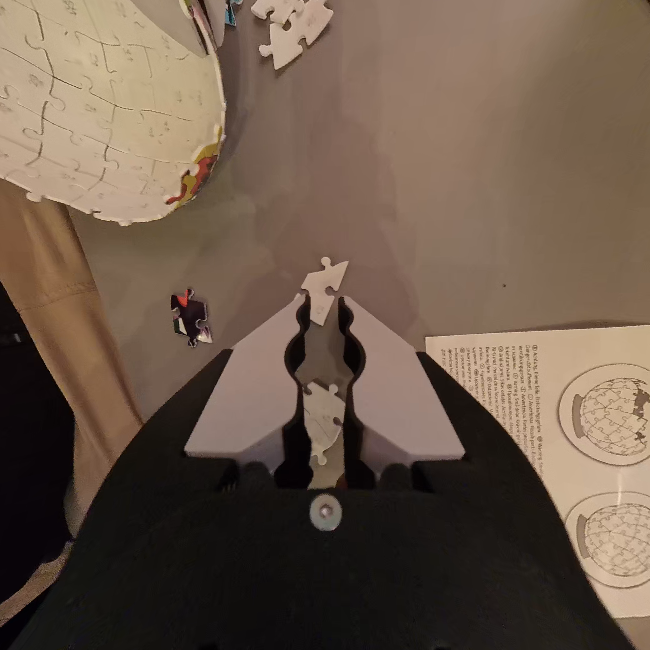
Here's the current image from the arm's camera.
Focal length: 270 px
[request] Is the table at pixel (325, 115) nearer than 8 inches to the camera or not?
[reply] Yep
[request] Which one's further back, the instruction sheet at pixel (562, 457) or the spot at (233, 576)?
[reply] The instruction sheet at pixel (562, 457) is further.
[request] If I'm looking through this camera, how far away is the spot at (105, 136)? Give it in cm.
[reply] Estimated at 15.9 centimetres.
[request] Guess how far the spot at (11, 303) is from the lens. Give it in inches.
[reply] That's 8.6 inches.
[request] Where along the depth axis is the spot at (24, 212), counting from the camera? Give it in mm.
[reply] I'd estimate 224 millimetres.
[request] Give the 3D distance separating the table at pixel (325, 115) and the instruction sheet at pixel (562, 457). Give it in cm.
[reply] Approximately 22.9 centimetres.
